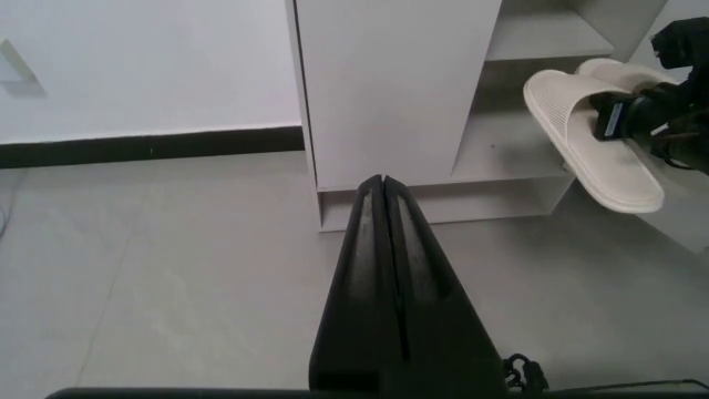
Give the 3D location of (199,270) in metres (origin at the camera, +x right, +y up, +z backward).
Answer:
(-0.316, -0.144, -0.756)

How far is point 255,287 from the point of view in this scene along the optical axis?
73.7 cm

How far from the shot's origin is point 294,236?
803 mm

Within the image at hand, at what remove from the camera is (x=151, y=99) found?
0.81 m

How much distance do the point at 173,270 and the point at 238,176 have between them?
0.871 ft

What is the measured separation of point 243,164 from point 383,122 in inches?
18.00

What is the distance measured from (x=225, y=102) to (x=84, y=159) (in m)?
0.40

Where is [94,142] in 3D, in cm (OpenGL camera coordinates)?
(-62.0, 14.5, -86.9)

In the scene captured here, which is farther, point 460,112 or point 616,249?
point 616,249

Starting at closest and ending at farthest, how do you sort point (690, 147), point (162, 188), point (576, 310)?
point (690, 147) < point (576, 310) < point (162, 188)

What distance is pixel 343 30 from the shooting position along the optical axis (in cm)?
46.4

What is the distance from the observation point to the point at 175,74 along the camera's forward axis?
2.550 feet

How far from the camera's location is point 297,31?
45.6 cm

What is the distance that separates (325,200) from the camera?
2.657 ft

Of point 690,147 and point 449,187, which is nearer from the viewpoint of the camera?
point 690,147

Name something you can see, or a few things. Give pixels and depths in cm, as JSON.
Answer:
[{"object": "grey tiled floor", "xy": [166, 289], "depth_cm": 73.1}]

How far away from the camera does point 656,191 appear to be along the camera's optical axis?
0.36 m

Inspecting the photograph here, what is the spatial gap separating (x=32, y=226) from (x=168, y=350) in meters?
0.47
